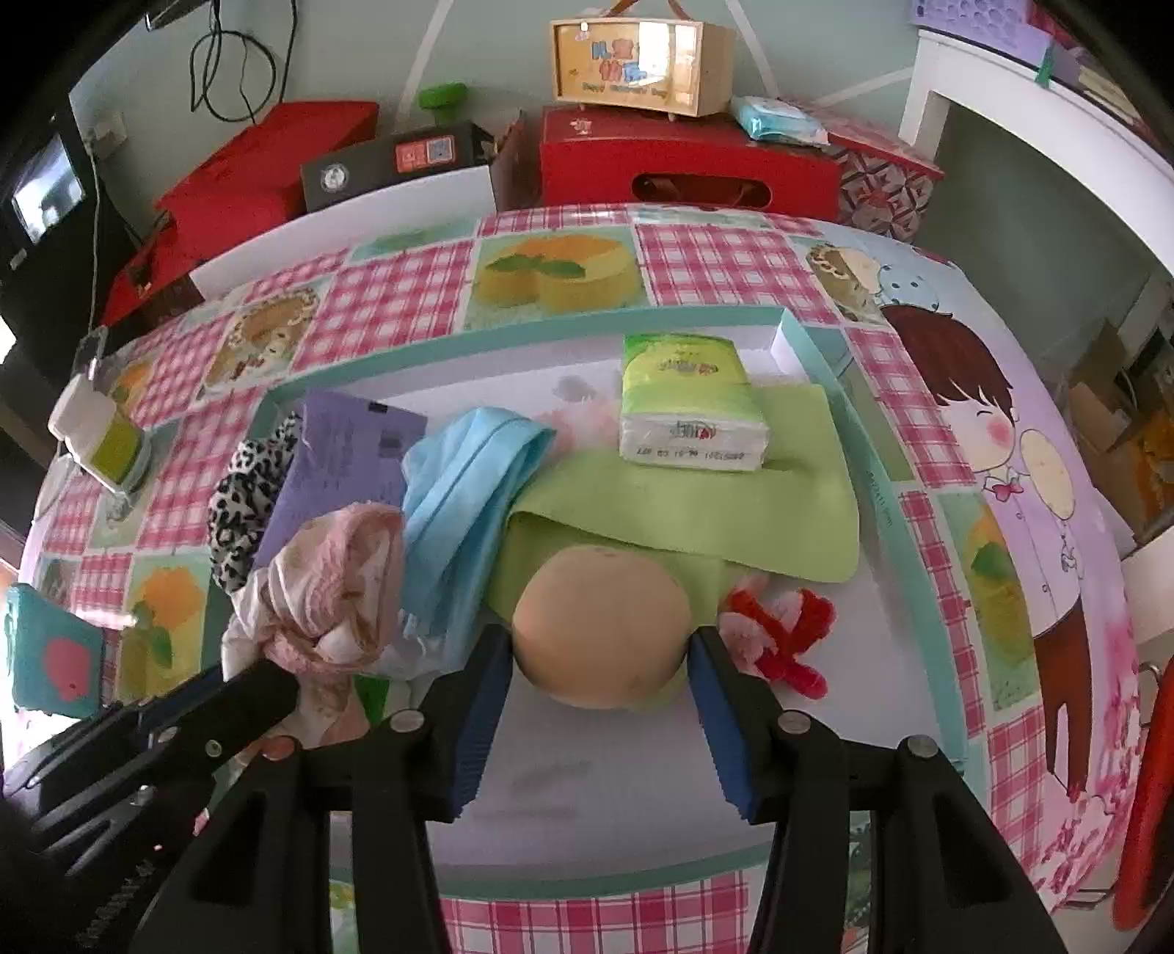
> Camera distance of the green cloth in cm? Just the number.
14.6
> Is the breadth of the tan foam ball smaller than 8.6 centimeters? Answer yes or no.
yes
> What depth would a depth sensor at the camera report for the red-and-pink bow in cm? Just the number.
13.2
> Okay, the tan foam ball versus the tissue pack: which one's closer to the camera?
tan foam ball
